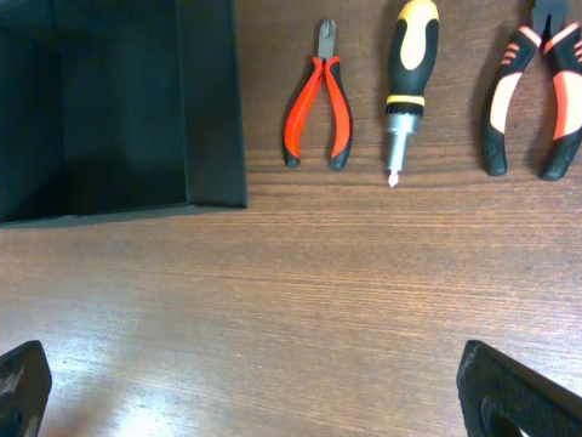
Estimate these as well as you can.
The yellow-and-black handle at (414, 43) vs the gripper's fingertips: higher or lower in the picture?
The yellow-and-black handle at (414, 43) is higher in the picture.

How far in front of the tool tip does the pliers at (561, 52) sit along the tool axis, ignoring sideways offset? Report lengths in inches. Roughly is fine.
I'd say 7 inches.

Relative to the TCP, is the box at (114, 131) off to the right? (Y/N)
N

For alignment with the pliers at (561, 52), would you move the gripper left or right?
Looks like right.

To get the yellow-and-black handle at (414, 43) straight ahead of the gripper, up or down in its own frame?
The gripper should go up.

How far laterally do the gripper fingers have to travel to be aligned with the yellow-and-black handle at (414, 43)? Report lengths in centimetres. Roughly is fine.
It comes to 10 centimetres right.

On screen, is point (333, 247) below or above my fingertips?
Point (333, 247) appears above the fingertips in the shot.

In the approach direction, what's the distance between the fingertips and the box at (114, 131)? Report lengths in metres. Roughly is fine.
0.30 metres along the approach axis.

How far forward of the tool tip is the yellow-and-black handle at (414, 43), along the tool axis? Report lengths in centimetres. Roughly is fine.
Estimated 20 centimetres.

